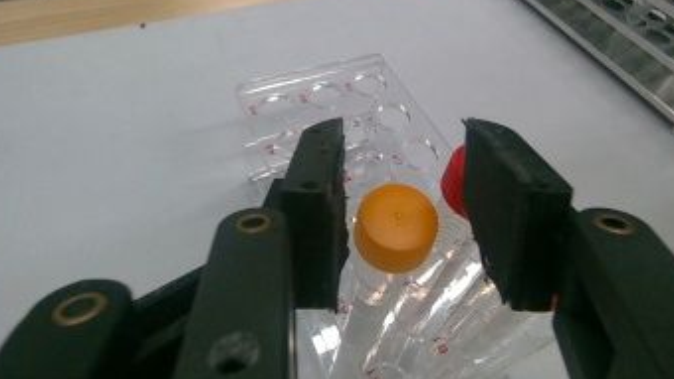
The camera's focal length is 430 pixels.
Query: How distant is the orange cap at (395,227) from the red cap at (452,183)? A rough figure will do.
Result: I'd say 2 centimeters.
